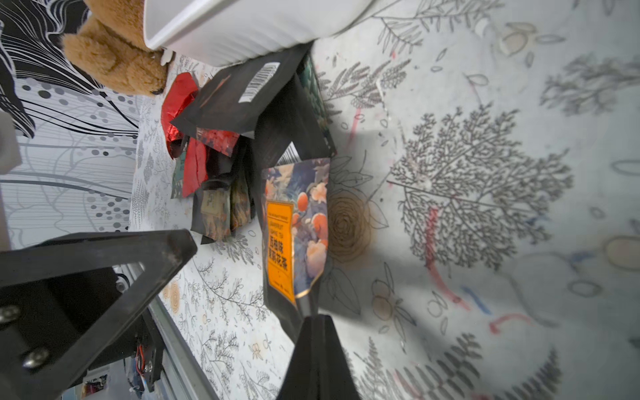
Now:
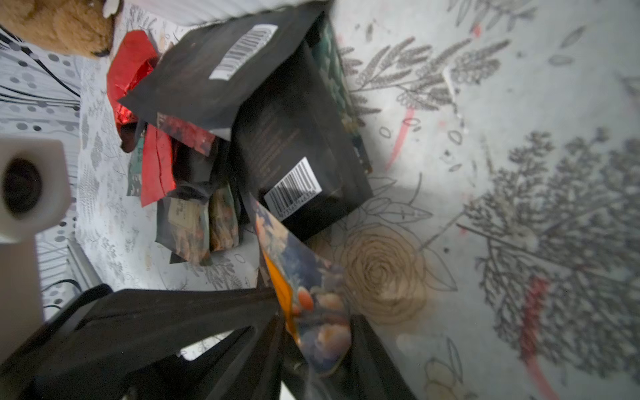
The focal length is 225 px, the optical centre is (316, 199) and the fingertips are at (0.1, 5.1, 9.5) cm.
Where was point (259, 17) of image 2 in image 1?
[267, 57]
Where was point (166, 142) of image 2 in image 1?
[202, 147]
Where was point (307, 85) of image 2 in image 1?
[293, 98]
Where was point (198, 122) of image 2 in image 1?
[232, 129]
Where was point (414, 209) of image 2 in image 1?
[362, 175]
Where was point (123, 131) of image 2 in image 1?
[171, 145]
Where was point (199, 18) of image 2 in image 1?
[227, 61]
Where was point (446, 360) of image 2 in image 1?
[384, 279]
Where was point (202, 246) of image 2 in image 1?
[225, 226]
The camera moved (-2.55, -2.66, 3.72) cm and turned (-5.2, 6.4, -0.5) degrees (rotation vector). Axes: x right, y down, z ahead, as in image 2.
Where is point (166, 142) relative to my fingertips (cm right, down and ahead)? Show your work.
Same point in image 1: (202, 147)
Lens distortion: small
Without the rotation = (202, 147) rotated by (5.2, -6.4, 0.5) degrees = (165, 119)
Shift in y = 119 - 142 = -23 px
Pixels from centre = 119 - 199 = -80 px
Depth = (focal length × move down - pixels from centre × move ahead) / shift = (225 × (-2.66) - (-80) × 3.72) / (-23) = (-598.5 - (-297.6)) / (-23) = -300.9 / (-23) = 13.1 cm
Right of the camera ≈ -8.8 cm
Down from the camera ≈ -3.1 cm
From the fingertips = (right, down, depth) - fingertips = (-8.8, -3.1, 13.1) - (0.1, 5.1, 9.5) = (-8.9, -8.2, 3.6) cm
Between the fingers? no
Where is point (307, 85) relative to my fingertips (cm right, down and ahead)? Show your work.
Same point in image 1: (293, 98)
Lens distortion: small
Without the rotation = (293, 98) rotated by (5.2, -6.4, 0.5) degrees = (267, 70)
Shift in x = 267 - 307 = -40 px
Pixels from centre = 267 - 316 = -49 px
Depth = (focal length × move right - pixels from centre × move ahead) / shift = (225 × (-2.55) - (-49) × 3.72) / (-40) = (-573.75 - (-182.28)) / (-40) = -391.47 / (-40) = 9.8 cm
Right of the camera ≈ -0.4 cm
Down from the camera ≈ -4.7 cm
From the fingertips = (right, down, depth) - fingertips = (-0.4, -4.7, 9.8) - (0.1, 5.1, 9.5) = (-0.5, -9.8, 0.3) cm
Between the fingers? no
